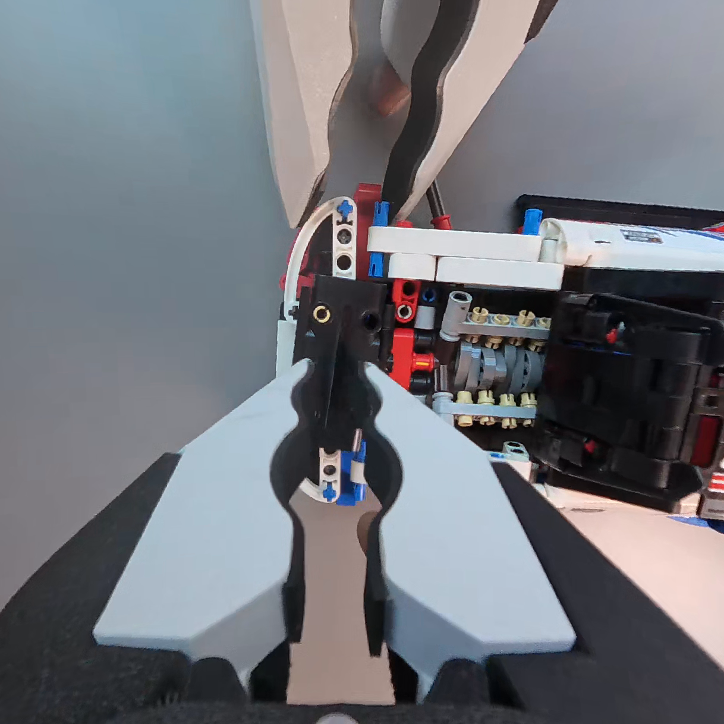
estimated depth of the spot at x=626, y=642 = 0.061 metres.
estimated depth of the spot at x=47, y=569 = 0.067 metres.
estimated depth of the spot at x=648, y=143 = 0.199 metres.
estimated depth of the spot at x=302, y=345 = 0.152 metres.
